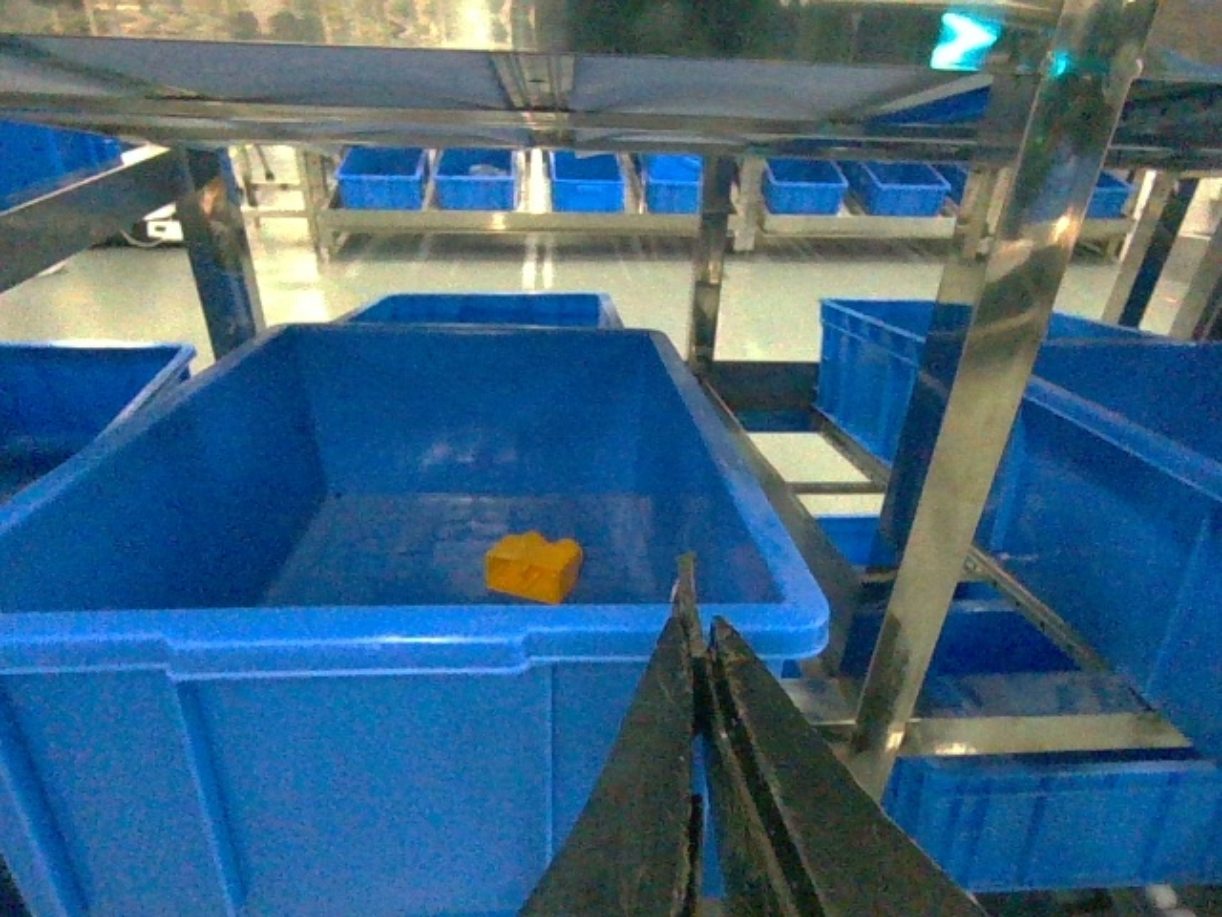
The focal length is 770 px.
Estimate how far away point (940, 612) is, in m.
0.451
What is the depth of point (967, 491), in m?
0.401
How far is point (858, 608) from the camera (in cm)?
48.2
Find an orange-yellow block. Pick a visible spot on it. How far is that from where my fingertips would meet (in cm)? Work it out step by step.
Where the fingertips would meet: at (695, 649), depth ~ 10.0 cm
Orange-yellow block: at (531, 564), depth ~ 59.0 cm
Forward = object depth - fingertip depth = 59.0 - 10.0 = 49.0 cm
Right of the fingertips ~ -8.2 cm
Down from the fingertips ~ 4.6 cm
Straight-line distance = sqrt(forward**2 + right**2 + down**2) = sqrt(49.0**2 + (-8.2)**2 + 4.6**2) = 49.9 cm
